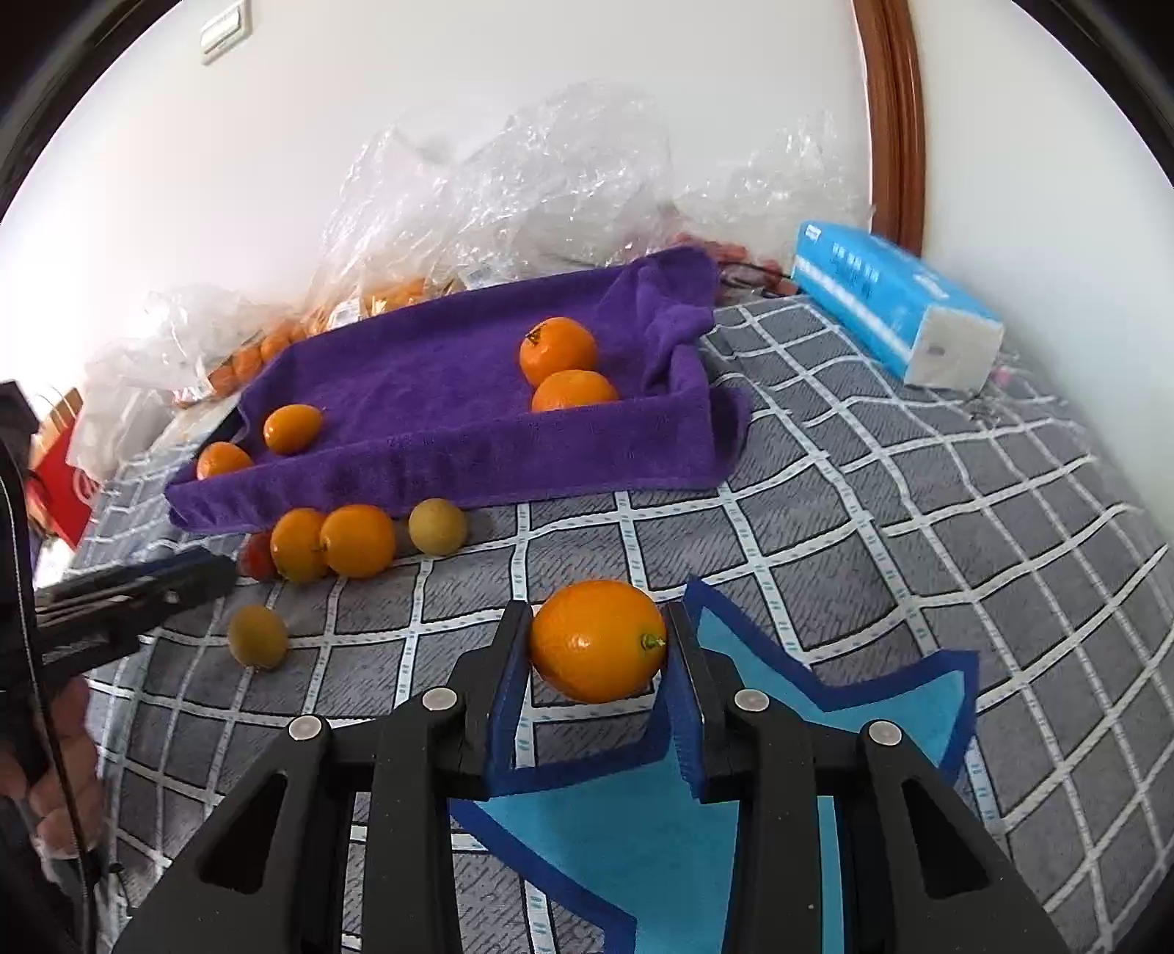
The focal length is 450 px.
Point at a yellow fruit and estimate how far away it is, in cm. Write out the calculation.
Pixel: (438, 528)
Edges: (437, 498), (437, 555)
Span in the image = 555 - 498 = 57 px
True span ≈ 2.3 cm
Depth = focal length × true span / span in the image = 450 × 2.3 / 57 = 18.2 cm
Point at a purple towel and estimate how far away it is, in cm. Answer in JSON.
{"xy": [422, 392], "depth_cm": 27.5}
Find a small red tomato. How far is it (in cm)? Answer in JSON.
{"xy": [254, 561], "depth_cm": 16.6}
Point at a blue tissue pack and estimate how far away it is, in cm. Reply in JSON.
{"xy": [910, 316], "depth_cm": 18.8}
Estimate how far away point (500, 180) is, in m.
0.315
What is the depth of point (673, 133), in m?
0.367
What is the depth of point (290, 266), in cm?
42.1
